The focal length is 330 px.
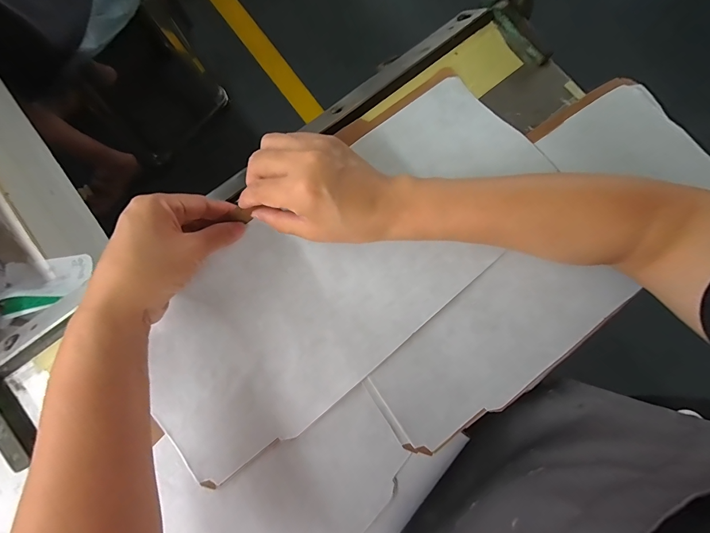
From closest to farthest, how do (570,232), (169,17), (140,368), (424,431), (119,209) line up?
(140,368) < (570,232) < (424,431) < (169,17) < (119,209)

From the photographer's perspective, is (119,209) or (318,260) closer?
(318,260)

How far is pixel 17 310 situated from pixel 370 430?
41.3cm

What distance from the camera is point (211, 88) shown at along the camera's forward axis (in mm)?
1116

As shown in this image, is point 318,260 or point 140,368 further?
point 318,260

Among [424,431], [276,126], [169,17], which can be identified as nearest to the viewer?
[424,431]

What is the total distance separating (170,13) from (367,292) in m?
1.032

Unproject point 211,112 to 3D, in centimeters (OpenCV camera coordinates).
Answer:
(-50.3, -53.7, 114.4)

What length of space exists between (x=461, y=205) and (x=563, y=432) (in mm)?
198

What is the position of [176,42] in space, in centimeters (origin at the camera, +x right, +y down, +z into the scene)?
(-49.7, -62.3, 90.9)

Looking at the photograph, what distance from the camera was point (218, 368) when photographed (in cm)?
28.8

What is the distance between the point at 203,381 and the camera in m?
0.285

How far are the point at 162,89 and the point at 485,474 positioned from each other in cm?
128.1

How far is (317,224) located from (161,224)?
4.21 inches

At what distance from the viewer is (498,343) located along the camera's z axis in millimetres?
300

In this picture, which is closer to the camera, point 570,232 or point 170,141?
point 570,232

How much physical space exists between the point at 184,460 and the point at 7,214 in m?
0.397

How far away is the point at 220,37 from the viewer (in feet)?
4.010

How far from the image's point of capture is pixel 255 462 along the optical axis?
0.274m

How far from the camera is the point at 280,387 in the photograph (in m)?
0.284

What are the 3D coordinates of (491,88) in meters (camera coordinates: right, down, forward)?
(0.146, -0.191, 0.350)

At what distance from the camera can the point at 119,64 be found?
939 mm

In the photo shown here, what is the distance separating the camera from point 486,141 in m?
0.342
